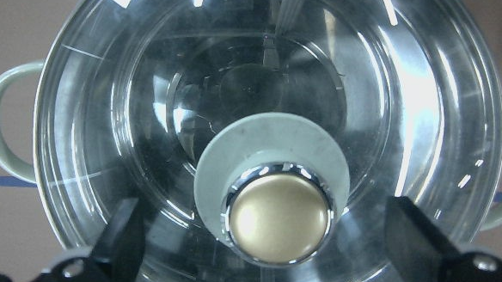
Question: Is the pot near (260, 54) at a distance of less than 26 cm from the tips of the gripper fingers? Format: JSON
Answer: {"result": true}

